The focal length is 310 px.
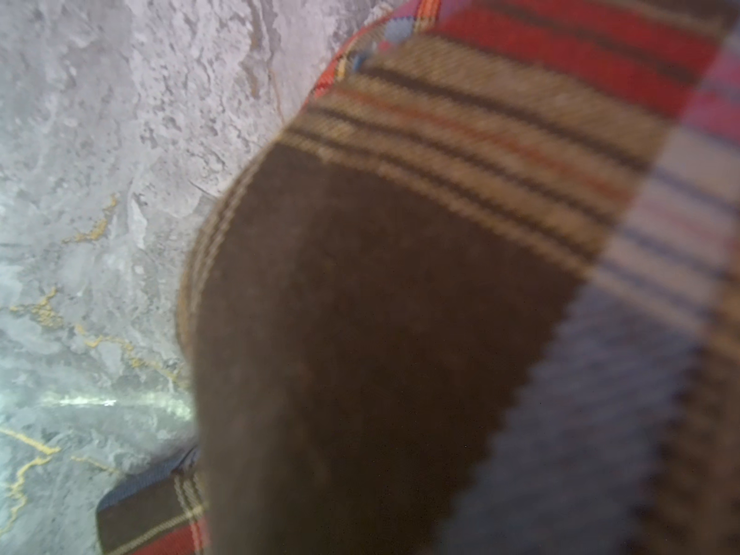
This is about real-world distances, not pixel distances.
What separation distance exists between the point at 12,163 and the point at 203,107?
0.180 feet

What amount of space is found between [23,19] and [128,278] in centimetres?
7.2

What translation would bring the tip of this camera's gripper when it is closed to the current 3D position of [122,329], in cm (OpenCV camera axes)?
(-7.8, -3.3, 0.6)

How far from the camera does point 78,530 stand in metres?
0.105

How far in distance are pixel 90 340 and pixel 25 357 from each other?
0.018 metres

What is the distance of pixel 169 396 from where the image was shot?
0.109m

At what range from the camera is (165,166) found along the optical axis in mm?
99

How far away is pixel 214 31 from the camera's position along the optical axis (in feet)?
0.321

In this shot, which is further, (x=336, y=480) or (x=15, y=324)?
(x=15, y=324)

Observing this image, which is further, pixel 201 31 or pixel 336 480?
pixel 201 31

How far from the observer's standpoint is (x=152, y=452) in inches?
4.31

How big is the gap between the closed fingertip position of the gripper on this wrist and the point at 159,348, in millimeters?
75

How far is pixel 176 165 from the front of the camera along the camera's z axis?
10.0 cm

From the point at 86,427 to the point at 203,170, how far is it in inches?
3.54

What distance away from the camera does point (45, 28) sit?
8.4cm

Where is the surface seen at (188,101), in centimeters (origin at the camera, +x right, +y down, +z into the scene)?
(-5.9, -5.4, 9.8)

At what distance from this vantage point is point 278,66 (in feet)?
0.347

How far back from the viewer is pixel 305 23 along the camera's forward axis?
0.107 m

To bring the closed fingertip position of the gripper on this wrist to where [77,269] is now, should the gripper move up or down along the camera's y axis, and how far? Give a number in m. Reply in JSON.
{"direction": "up", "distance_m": 0.052}

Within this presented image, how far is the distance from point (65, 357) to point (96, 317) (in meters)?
0.015

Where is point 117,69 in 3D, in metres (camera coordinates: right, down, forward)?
(-0.077, -0.059, 0.091)

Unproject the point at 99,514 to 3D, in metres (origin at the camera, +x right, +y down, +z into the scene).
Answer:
(-0.092, 0.075, 0.103)

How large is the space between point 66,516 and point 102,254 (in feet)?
0.281
